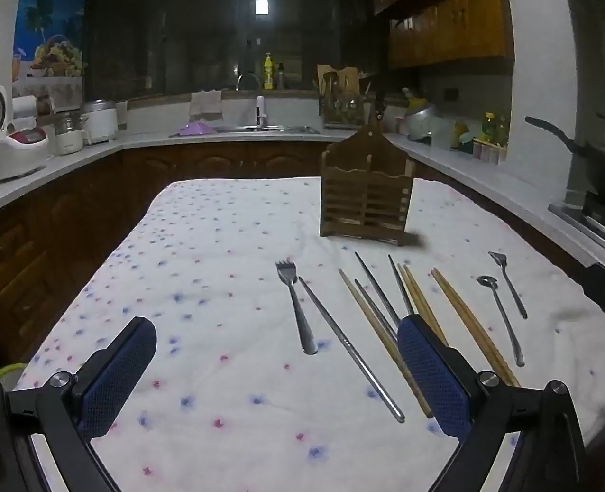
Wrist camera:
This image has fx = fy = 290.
the point at [105, 279] camera distance:
33 centimeters
measured depth of the point at [431, 45]:
121 centimeters
which farther the point at [175, 226] or the point at [419, 26]:
the point at [419, 26]
camera depth of the point at [370, 455]:
17 centimeters
depth of the point at [112, 74]:
163 centimeters
the point at [145, 312] observed depth:
29 centimeters
